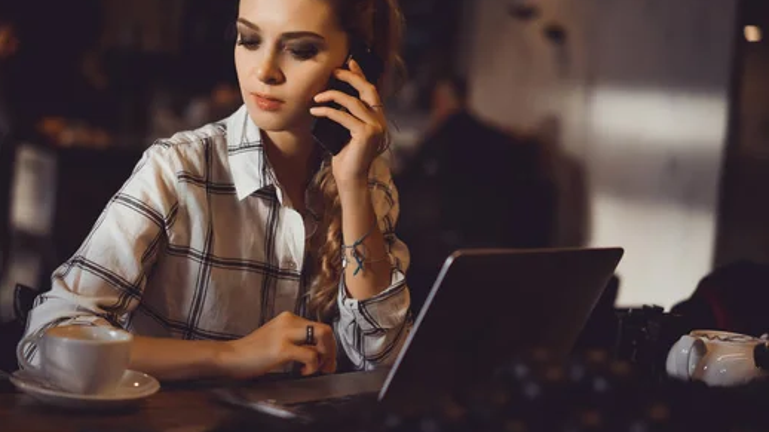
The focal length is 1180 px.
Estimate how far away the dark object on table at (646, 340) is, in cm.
175.0
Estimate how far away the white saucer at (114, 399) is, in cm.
135.2
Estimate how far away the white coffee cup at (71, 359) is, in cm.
135.7
